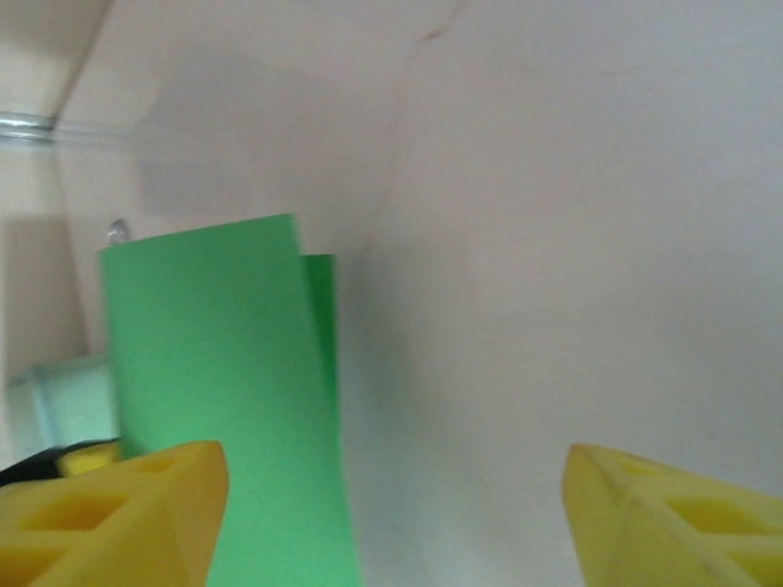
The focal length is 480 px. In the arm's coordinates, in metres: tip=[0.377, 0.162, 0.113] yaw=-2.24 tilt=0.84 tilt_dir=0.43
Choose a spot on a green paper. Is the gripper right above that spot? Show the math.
Green paper: at (222, 327)
Where the gripper would land: (600, 367)
Offset right in the image ≈ -0.111 m
Offset up in the image ≈ 0.010 m
Image right, in the arm's axes = (cos(yaw), sin(yaw)) = (cos(-2.24), sin(-2.24)) = (-0.620, -0.784)
Image up, in the arm's axes = (-sin(yaw), cos(yaw)) = (0.784, -0.620)
Move = offset right · image right + offset up · image up = -0.111 · (-0.620, -0.784) + 0.010 · (0.784, -0.620) = (0.077, 0.081) m
New position = tip + move = (0.377, 0.162) + (0.077, 0.081) = (0.454, 0.243) m
Distance to move = √(0.077² + 0.081²) = 0.112 m
Lined up (within 0.02 m)? 0.112 ≥ 0.02, so no
